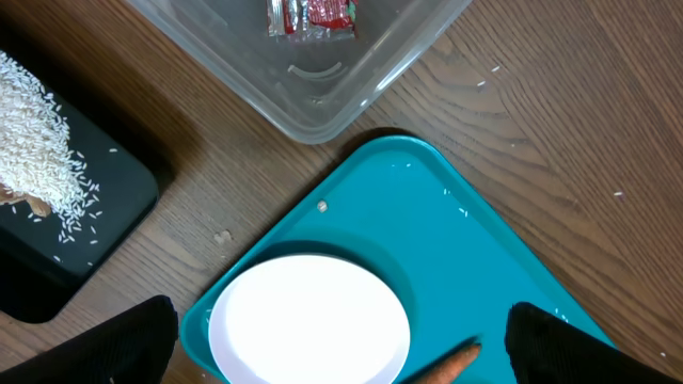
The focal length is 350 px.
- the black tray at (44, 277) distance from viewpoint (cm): 31.7
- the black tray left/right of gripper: left
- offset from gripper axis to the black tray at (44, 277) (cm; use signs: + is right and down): [-27.5, 13.7]
